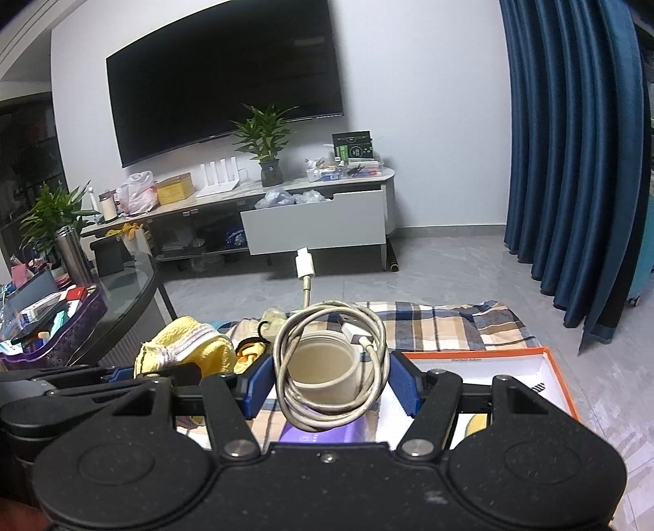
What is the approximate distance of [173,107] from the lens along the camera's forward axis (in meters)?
1.31

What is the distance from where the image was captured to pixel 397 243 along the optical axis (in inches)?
65.62

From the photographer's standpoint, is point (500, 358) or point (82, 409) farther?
point (500, 358)

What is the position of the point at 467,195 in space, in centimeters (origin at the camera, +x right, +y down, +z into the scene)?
(77.4, -52.3, 154.3)

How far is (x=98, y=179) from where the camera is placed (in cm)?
159.7

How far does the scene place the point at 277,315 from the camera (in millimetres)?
440

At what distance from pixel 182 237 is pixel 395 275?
3.704 ft

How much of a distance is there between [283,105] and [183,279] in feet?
3.61

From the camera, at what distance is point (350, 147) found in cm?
139.0

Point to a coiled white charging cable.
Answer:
[331,367]

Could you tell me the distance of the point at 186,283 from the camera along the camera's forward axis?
1.57 meters

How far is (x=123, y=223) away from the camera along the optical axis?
134.3 centimetres

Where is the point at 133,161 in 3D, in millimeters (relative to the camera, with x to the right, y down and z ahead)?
(-1222, -782, 1482)

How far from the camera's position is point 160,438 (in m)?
0.05

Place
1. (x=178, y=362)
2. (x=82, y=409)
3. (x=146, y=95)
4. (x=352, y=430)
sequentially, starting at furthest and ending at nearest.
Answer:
1. (x=146, y=95)
2. (x=352, y=430)
3. (x=178, y=362)
4. (x=82, y=409)

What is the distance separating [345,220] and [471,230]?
0.89m

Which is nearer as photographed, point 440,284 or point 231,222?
point 440,284

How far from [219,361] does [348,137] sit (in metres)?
1.42

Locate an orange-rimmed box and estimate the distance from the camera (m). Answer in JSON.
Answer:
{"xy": [556, 367], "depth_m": 0.286}
